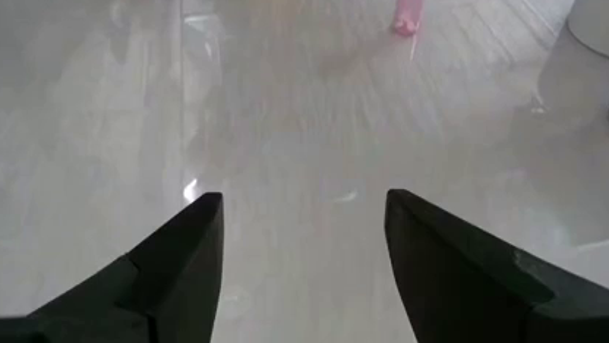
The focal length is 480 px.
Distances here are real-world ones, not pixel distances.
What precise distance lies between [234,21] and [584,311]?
41.8 centimetres

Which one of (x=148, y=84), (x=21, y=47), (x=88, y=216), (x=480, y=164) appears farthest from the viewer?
(x=21, y=47)

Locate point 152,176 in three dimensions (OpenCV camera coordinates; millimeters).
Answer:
(-103, 3, 319)

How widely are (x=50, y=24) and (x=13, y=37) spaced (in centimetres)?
3.5

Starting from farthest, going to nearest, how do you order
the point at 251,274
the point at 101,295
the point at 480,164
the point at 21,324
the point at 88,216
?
1. the point at 480,164
2. the point at 88,216
3. the point at 251,274
4. the point at 101,295
5. the point at 21,324

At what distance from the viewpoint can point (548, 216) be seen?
30.3 centimetres

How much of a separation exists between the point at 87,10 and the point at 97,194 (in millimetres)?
239

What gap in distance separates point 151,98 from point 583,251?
0.308 meters

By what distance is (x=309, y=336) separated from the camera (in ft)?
0.832

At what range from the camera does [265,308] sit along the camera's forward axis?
0.262 metres

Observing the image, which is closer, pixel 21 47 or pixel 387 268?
pixel 387 268

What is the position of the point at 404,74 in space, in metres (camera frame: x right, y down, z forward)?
(0.080, -0.079, 0.388)

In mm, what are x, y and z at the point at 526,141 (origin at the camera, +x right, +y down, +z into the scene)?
(153, -21, 341)

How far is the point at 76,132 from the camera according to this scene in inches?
13.51

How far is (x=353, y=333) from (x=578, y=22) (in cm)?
32.9

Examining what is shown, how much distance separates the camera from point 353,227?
296 millimetres

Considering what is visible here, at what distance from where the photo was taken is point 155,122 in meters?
0.351

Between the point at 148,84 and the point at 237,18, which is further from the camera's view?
the point at 237,18

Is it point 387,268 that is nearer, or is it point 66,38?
point 387,268

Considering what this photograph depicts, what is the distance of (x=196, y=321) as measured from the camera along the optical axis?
0.081 metres

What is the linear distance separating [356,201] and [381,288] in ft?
0.192

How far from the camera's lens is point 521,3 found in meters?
0.453

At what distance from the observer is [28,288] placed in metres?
0.266
